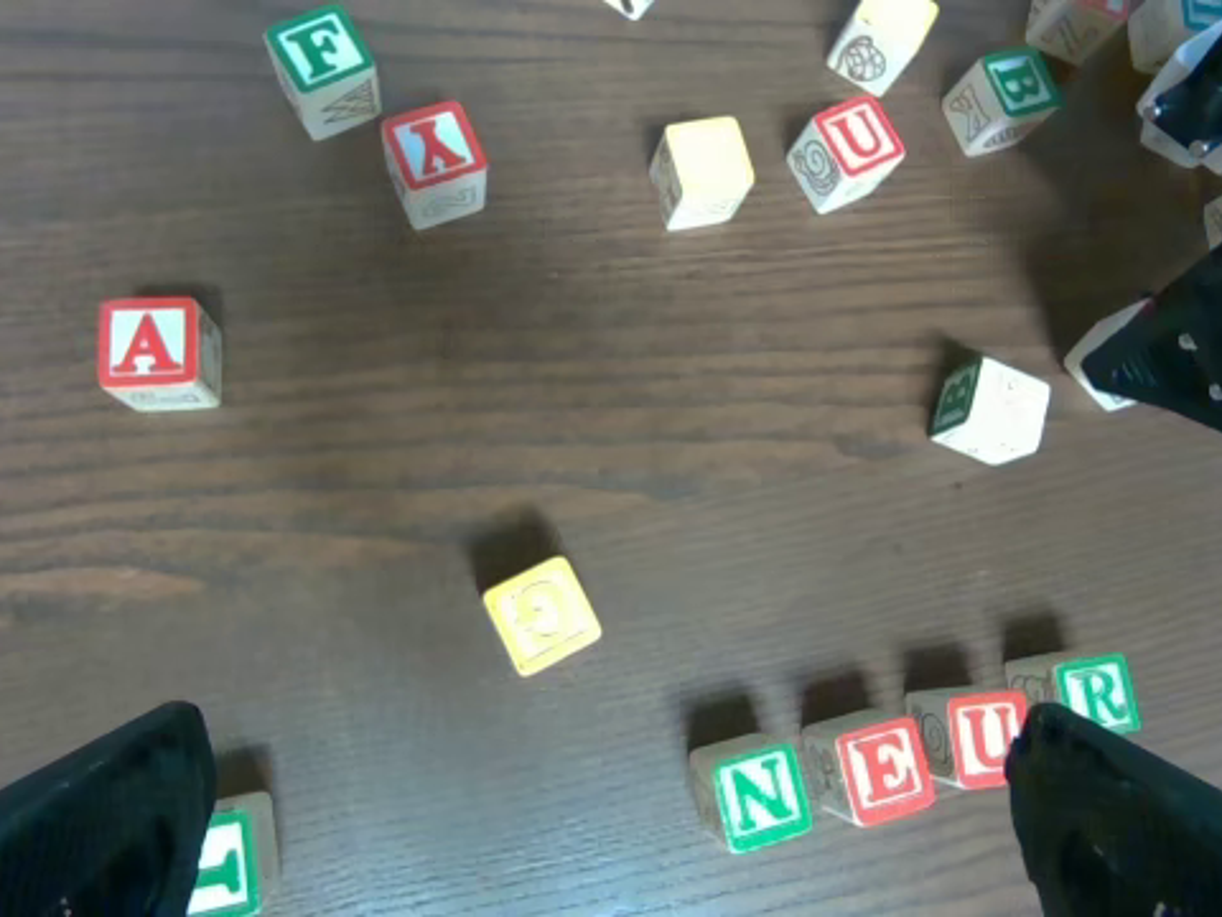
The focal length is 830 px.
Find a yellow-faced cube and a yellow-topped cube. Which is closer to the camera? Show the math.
Yellow-faced cube: at (543, 620), depth ~ 26.9 cm
Yellow-topped cube: at (703, 174), depth ~ 30.9 cm
Depths: 26.9 < 30.9
Closer: yellow-faced cube
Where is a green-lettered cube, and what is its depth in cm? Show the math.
Pixel: (324, 64)
Edge pixels: (283, 89), (370, 54)
Apparent size = sqrt((370 - 283)**2 + (89 - 54)**2) = 94 px
True size ~ 3.4 cm
Distance from the camera = focal length * true size / apparent size = 830 * 3.4 / 94 = 30.0 cm
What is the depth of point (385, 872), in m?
0.274
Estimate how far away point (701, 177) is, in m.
0.309
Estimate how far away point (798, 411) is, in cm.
33.2
